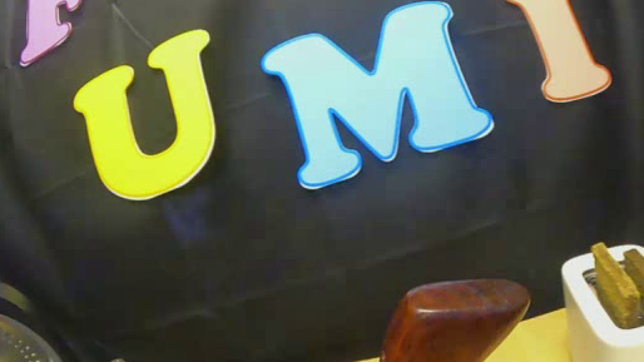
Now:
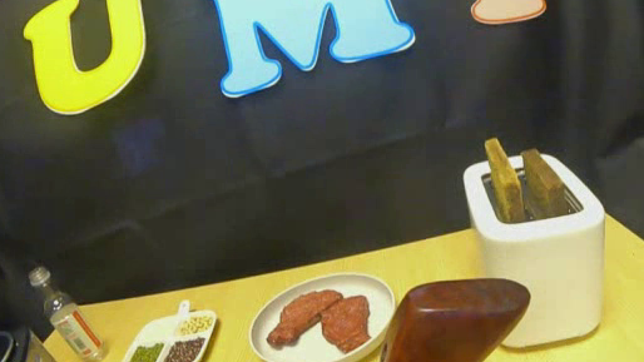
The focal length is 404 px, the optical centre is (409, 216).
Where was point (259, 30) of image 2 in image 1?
[335, 117]
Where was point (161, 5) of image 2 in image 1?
[224, 84]
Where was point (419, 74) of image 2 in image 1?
[496, 158]
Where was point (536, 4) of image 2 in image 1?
[603, 77]
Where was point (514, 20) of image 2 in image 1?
[583, 96]
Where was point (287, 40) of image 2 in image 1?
[365, 129]
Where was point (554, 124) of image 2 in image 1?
[622, 197]
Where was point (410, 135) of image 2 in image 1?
[491, 220]
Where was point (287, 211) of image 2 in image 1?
[372, 298]
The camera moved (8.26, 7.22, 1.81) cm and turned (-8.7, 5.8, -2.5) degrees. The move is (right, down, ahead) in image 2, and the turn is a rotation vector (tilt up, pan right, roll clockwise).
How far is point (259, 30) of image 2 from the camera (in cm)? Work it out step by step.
In image 1: (335, 117)
Lens distortion: too large to triangulate
Depth ~ 64.6 cm
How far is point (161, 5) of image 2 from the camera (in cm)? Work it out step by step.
In image 1: (224, 84)
Lens distortion: too large to triangulate
Depth ~ 57.2 cm
